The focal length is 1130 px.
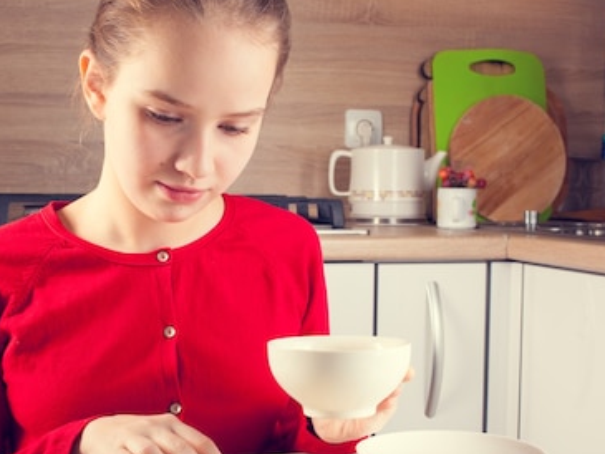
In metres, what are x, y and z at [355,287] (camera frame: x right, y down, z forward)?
(0.10, 0.12, 2.23)

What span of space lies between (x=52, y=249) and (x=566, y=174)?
1.99m

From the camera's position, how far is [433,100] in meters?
2.82

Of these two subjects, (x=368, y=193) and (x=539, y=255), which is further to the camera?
(x=368, y=193)

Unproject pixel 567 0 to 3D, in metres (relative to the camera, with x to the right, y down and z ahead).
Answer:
(0.70, -0.60, 3.02)

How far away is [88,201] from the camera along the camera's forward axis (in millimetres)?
1252

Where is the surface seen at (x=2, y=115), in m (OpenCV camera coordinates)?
(-0.68, -0.25, 2.55)

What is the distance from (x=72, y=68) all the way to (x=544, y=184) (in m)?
1.18

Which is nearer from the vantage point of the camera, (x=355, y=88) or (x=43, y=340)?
(x=43, y=340)

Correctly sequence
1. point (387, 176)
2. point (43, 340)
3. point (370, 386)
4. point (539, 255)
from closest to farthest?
1. point (370, 386)
2. point (43, 340)
3. point (539, 255)
4. point (387, 176)

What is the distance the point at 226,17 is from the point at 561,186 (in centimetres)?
194

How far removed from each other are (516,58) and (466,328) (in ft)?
2.86

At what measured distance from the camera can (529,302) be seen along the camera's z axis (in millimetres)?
2287

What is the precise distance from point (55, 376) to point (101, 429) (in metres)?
0.26

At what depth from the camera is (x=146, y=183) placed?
102 cm

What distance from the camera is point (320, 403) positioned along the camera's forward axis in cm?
80

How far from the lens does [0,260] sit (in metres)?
1.17

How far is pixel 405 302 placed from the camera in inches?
89.3

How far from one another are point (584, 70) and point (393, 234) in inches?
40.4

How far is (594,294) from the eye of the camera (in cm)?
208

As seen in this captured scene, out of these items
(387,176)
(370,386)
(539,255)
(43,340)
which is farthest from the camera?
(387,176)

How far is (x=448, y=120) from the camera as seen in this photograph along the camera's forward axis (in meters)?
2.81
